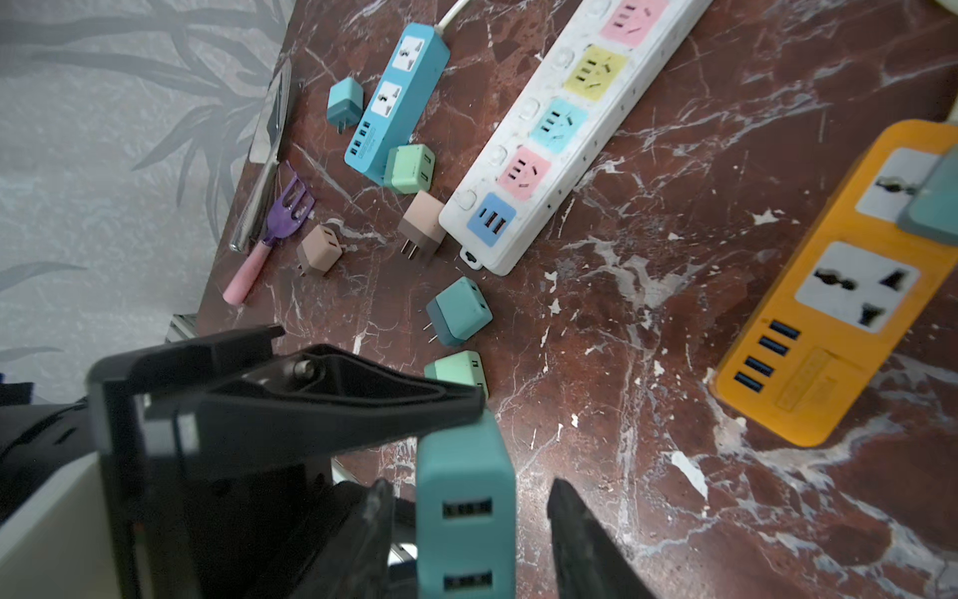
After rotating the image a quarter turn to the right, would the orange power strip sit below or above the teal plug?
Options: above | below

below

Which image direction, right or left, takes a centred tool away from the orange power strip?
Options: right | left

left

When rendering a z-buffer whose values increase with distance from the camera, which has the smaller value, the orange power strip or the teal plug?
Options: the teal plug | the orange power strip

the teal plug

Does reaching the teal plug with the camera take a longer move than reaching the orange power strip?
Options: no | yes

no

With y measured upward from the image's bottom edge, is the y of the teal plug less than the y of the orange power strip?
Options: yes | no

yes

